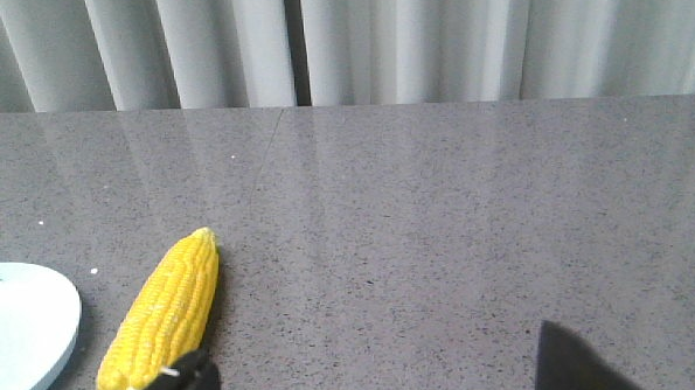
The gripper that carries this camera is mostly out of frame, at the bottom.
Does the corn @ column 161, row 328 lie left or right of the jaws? left
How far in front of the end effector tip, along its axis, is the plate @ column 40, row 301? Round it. 30 cm more.
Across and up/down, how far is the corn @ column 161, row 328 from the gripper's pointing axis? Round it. Aligning the claw with the corn @ column 161, row 328 in the gripper's frame takes 13 cm left and 11 cm down.
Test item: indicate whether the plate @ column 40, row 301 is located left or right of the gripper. That's left.
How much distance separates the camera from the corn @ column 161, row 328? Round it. The camera is 36 cm from the corn @ column 161, row 328.
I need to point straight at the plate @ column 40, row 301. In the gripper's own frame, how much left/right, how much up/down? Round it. In the gripper frame, pointing the fingers straight at the plate @ column 40, row 301 calls for a shift of 26 cm left and 14 cm down.
